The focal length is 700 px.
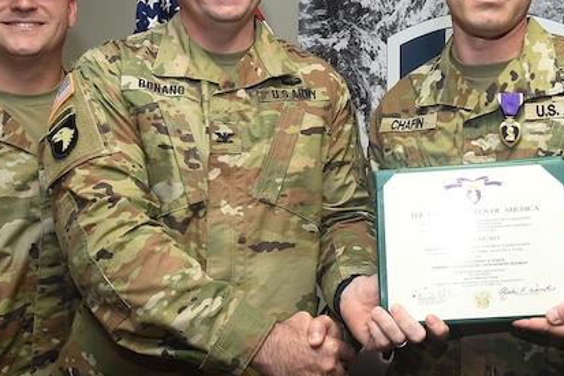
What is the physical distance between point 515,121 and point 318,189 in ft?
1.43

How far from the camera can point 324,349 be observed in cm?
130

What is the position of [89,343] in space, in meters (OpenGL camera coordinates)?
(-0.39, -0.32, -1.47)

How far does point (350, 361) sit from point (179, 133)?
575 mm

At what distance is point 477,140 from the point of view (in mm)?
1433

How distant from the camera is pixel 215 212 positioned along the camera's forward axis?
146 centimetres

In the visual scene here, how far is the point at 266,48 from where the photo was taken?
5.18ft

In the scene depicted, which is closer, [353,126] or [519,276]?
[519,276]

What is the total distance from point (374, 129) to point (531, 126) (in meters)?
0.36

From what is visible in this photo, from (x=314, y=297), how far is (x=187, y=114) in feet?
1.59

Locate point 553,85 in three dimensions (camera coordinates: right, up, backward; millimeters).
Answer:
(555, 209, -1400)

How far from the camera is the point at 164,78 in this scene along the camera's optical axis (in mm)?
1501

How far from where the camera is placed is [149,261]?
4.19 ft

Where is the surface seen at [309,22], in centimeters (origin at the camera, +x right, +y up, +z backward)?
(11, 67, -280)

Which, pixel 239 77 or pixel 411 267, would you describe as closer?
pixel 411 267

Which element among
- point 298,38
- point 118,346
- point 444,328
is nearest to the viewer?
point 444,328

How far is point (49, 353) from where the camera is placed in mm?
1680

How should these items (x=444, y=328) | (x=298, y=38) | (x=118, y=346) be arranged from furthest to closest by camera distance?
(x=298, y=38)
(x=118, y=346)
(x=444, y=328)

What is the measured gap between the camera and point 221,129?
148 cm

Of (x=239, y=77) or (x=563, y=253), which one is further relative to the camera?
(x=239, y=77)

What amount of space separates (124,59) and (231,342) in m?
0.65

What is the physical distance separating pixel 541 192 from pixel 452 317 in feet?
0.90

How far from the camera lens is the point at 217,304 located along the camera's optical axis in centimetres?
127
